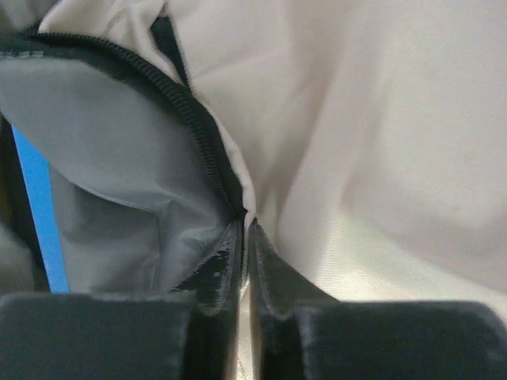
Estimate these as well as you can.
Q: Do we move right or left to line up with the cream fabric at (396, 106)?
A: right
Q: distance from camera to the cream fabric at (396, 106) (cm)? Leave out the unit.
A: 12.9
